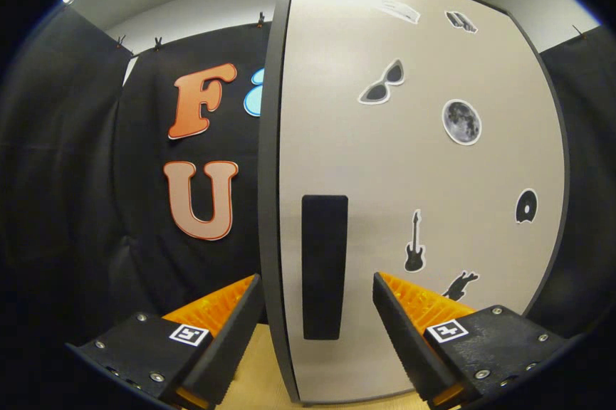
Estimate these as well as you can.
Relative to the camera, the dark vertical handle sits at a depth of 15.3 cm.
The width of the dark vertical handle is 3.0 cm.
